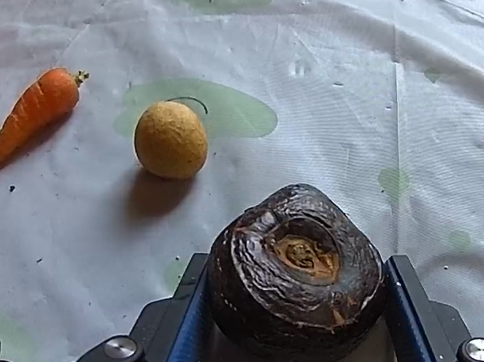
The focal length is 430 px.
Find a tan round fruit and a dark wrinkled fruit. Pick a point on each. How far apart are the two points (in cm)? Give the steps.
Tan round fruit: at (170, 140), depth ≈ 13.5 cm
Dark wrinkled fruit: at (295, 273), depth ≈ 9.9 cm
Offset across the image ≈ 5.2 cm
Depth offset = 13.5 - 9.9 = 3.6 cm
Total distance = √(offset across the image² + depth offset²) = √(5.2² + 3.6²) = 6.3 cm
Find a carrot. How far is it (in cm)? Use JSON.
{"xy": [29, 117], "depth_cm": 15.3}
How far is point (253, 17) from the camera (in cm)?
20.8
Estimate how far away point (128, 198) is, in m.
0.141
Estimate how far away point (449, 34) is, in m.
0.201
